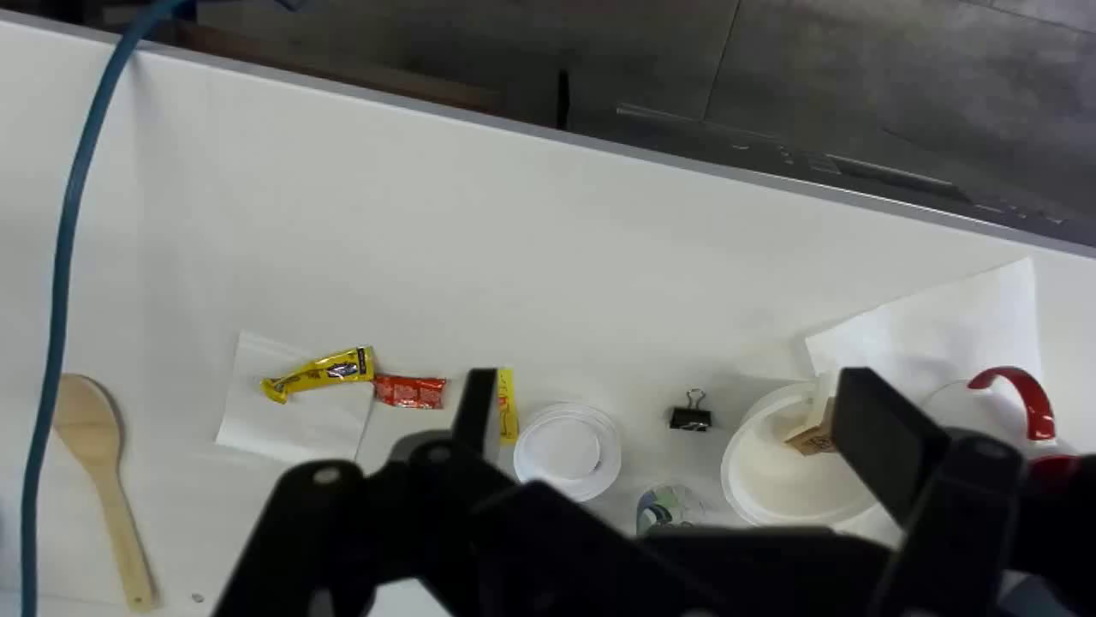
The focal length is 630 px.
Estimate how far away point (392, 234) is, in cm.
48.3
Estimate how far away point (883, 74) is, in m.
1.145
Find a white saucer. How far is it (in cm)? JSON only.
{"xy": [568, 452], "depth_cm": 55.3}
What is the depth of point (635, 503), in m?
0.603
